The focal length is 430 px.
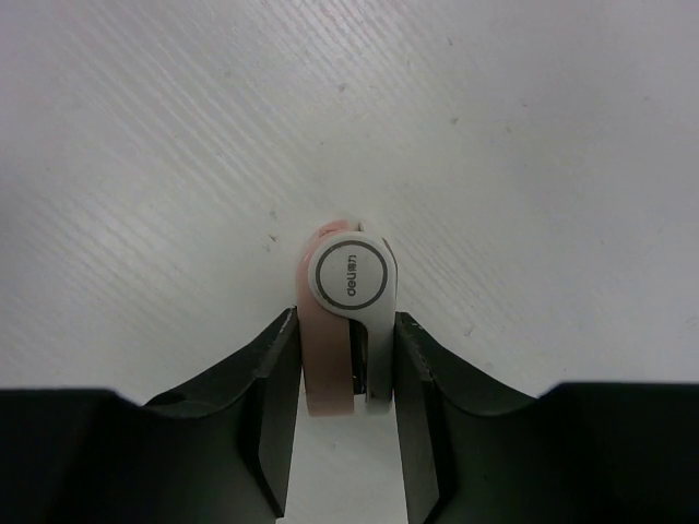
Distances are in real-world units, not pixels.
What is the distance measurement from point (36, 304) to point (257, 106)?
99 millimetres

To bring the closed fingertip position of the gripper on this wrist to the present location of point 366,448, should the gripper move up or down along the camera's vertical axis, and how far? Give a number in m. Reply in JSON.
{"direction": "down", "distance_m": 0.053}

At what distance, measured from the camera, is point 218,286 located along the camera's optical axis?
148 millimetres

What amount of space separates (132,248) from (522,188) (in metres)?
0.14

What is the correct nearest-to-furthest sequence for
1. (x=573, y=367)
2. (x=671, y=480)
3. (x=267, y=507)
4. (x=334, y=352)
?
1. (x=671, y=480)
2. (x=267, y=507)
3. (x=334, y=352)
4. (x=573, y=367)

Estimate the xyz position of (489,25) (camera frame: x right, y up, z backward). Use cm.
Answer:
(4.7, 7.7, -14.0)

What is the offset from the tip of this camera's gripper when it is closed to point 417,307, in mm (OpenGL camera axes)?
(26, 4, -9)

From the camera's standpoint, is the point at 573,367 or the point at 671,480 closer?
the point at 671,480

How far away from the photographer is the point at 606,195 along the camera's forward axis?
0.514 ft

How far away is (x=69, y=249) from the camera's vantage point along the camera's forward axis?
0.459 ft

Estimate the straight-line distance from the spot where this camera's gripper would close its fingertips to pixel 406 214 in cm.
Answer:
4.2

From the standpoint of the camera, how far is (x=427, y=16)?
0.14 m

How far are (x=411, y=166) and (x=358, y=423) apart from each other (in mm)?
98

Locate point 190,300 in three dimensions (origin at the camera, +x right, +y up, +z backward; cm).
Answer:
(-5.3, -1.4, -14.8)

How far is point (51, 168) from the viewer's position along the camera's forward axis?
0.440 feet

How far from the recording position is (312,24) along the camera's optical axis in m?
0.13

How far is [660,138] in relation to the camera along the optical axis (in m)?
0.15

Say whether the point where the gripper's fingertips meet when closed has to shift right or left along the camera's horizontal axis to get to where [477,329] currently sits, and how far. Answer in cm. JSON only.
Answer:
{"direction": "right", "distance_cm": 5.0}

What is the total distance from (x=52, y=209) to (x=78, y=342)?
0.05m

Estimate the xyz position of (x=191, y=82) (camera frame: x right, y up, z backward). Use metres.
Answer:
(-0.048, 0.056, -0.133)

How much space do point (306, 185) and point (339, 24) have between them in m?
0.05

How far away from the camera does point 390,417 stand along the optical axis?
0.544 feet

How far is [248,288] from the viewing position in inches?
5.87

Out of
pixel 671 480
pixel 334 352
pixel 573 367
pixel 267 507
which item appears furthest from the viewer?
pixel 573 367

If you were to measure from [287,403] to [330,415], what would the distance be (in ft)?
0.10

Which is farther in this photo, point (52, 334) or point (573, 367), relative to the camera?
point (573, 367)
